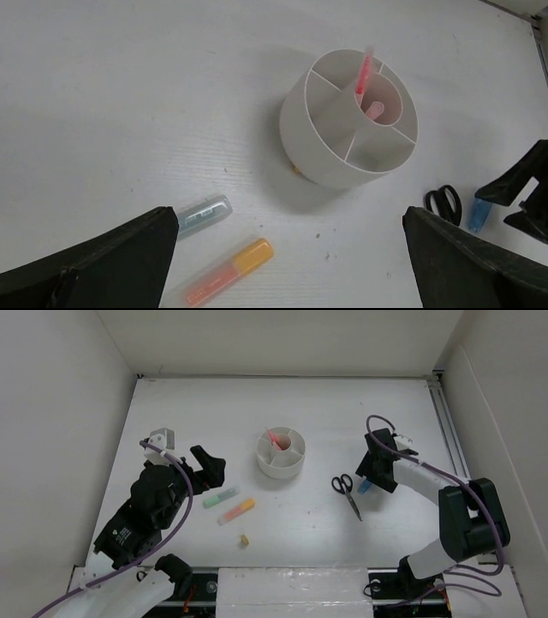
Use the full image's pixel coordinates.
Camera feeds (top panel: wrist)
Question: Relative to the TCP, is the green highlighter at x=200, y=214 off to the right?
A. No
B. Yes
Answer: A

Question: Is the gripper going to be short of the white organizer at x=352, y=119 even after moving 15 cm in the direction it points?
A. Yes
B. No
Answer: A

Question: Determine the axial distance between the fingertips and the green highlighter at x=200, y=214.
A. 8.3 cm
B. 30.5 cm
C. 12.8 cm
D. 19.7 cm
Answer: C

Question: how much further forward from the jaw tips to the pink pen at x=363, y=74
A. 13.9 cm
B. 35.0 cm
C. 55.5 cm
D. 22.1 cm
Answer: D

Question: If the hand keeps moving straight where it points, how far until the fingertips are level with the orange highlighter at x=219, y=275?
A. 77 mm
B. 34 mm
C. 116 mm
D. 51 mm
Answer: A

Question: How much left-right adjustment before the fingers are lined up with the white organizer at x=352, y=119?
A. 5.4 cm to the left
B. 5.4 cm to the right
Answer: B

